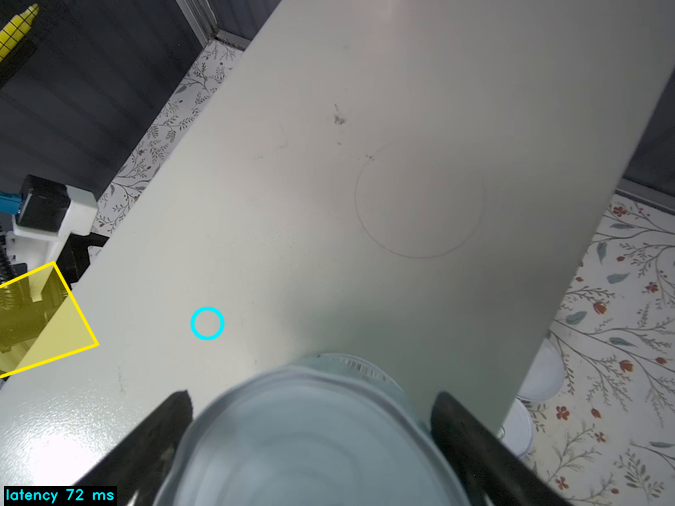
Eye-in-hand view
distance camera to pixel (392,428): 6.8 cm
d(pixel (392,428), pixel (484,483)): 2.7 cm
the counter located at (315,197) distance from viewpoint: 14.9 cm
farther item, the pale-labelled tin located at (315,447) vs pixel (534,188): Pixel (534,188)
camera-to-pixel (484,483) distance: 7.4 cm
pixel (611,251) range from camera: 46.8 cm
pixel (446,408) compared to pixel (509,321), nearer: Pixel (446,408)
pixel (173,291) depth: 14.4 cm
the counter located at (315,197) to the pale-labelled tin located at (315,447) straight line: 10.7 cm
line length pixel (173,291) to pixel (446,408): 13.5 cm
